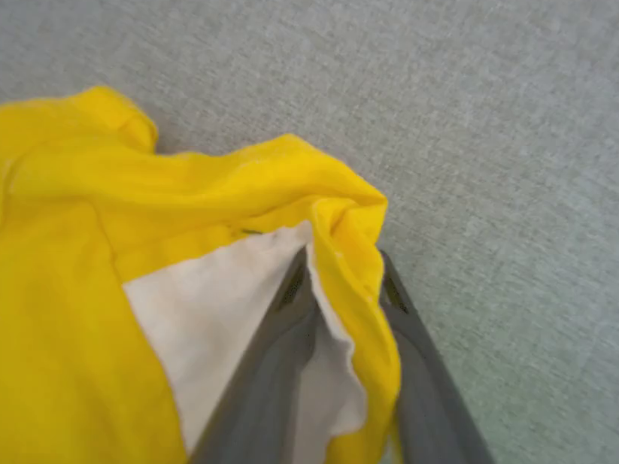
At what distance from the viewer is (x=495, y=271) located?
0.094 meters

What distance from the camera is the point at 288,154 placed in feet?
0.303

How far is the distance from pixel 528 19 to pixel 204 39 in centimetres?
9.0

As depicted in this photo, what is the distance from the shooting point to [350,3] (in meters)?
0.100

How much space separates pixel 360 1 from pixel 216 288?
0.087m

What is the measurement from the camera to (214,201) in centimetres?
9.4

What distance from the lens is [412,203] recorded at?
97mm

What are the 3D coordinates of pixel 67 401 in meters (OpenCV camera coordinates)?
(-0.063, 0.044, 0.099)

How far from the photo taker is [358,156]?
98 millimetres

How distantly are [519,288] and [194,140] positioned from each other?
0.095 metres

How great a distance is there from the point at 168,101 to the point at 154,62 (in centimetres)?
1.2

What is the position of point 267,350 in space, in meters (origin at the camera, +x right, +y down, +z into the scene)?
(-0.008, 0.022, 0.071)

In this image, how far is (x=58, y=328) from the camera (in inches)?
3.93

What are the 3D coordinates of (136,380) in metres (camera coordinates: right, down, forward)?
(-0.045, 0.038, 0.098)

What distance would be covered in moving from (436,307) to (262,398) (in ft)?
0.175

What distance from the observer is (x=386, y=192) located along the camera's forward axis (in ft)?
0.318

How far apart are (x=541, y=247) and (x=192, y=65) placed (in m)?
0.106

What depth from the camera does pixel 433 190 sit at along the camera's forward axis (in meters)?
0.096
